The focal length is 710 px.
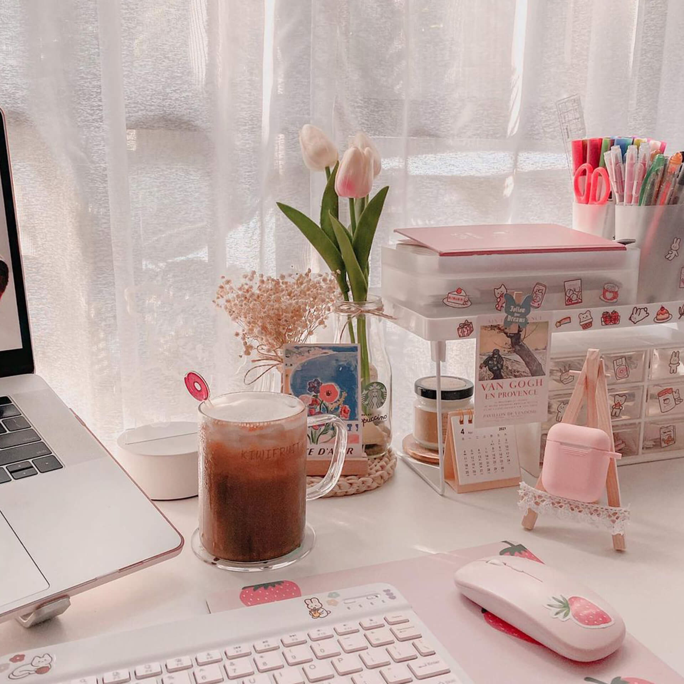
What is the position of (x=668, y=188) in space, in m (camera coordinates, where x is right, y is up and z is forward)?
(0.45, 0.21, 0.98)

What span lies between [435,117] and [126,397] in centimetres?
67

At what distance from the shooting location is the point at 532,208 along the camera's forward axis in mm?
1277

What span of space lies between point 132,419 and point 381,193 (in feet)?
1.66

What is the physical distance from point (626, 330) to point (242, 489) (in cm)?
69

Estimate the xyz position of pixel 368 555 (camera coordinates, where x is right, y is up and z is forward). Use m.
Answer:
(0.03, -0.23, 0.78)

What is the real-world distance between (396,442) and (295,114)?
0.54m

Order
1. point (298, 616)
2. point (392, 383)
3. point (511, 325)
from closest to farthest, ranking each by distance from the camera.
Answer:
point (298, 616) → point (511, 325) → point (392, 383)

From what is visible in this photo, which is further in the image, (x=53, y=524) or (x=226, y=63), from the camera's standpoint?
(x=226, y=63)

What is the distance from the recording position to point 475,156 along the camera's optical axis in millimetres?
1211

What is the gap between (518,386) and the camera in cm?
92

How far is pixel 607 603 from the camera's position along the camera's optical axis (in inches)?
24.7

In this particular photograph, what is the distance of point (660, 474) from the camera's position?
1018 mm

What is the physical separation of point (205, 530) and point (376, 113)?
699mm

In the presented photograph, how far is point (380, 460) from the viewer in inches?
39.0

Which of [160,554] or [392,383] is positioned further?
[392,383]

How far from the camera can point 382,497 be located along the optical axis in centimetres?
93

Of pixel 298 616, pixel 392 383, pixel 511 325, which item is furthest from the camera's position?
pixel 392 383

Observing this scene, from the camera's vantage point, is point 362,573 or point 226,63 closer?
point 362,573

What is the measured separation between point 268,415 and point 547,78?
0.83 m

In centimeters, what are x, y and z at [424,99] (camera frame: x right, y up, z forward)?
(13, 39, 116)

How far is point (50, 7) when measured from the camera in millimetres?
940

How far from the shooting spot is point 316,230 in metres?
0.96
